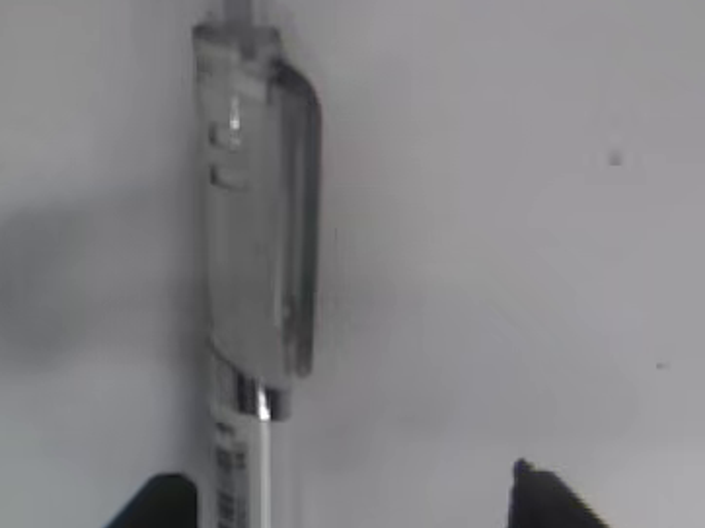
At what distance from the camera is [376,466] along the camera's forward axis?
5.70 inches

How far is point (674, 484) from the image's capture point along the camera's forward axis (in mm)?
150

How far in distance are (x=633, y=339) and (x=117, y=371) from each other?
0.07 meters

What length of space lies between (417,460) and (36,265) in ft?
0.20

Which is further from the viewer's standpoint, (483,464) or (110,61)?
(483,464)

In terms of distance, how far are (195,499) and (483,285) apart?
51mm

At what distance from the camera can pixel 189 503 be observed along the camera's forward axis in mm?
110

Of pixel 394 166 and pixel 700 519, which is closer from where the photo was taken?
pixel 394 166

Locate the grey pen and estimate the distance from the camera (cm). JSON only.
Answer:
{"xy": [248, 441], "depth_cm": 13.3}

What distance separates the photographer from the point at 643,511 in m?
0.15

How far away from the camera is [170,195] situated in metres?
0.13

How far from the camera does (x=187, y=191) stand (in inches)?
5.05

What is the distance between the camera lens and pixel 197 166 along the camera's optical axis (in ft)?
0.41

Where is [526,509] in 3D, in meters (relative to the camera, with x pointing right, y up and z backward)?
(0.019, -0.027, -0.107)

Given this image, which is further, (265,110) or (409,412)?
(409,412)

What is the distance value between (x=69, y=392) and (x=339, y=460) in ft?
0.14

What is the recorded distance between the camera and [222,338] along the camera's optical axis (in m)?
0.13

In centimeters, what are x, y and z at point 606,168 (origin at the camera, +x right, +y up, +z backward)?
(3.5, 1.3, -13.2)
